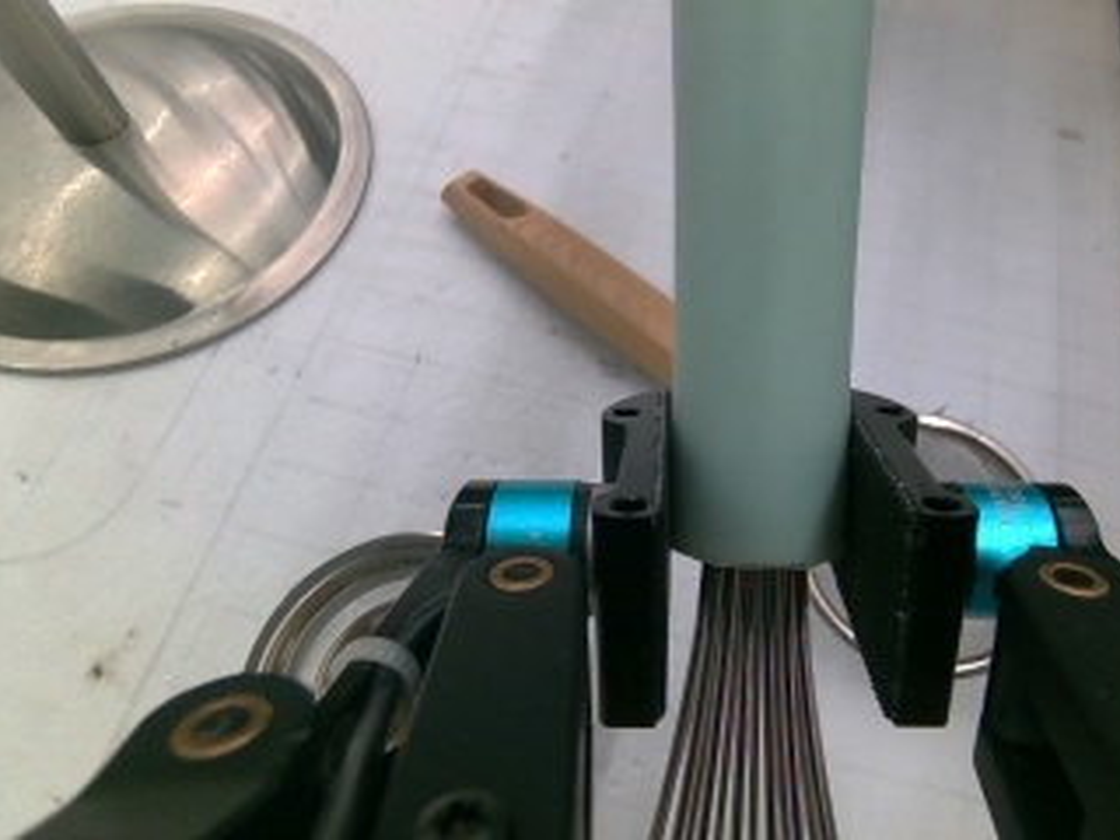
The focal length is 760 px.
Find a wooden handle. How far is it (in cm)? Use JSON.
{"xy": [624, 309], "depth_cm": 21.3}
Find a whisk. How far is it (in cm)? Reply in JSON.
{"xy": [747, 775], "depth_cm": 8.7}
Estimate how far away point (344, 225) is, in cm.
23.6
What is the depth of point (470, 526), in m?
0.082
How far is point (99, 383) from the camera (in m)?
0.209
